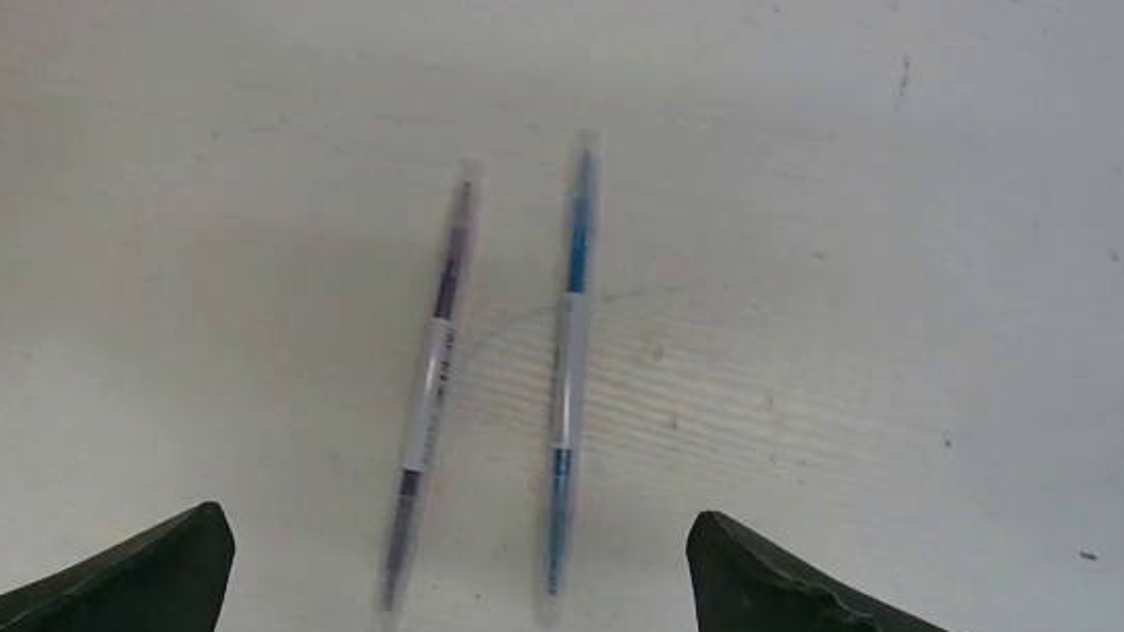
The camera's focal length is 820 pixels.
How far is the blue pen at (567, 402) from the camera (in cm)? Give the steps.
Real span ≈ 15.3 cm
Opposite edges: (552, 616), (587, 135)
Span in the image = √((587 - 552)² + (616 - 135)²) = 482 px
Depth = focal length · real span / span in the image = 820 · 15.3 / 482 = 26.0 cm
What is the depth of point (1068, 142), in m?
0.244
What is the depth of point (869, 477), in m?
0.246
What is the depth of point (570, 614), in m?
0.254
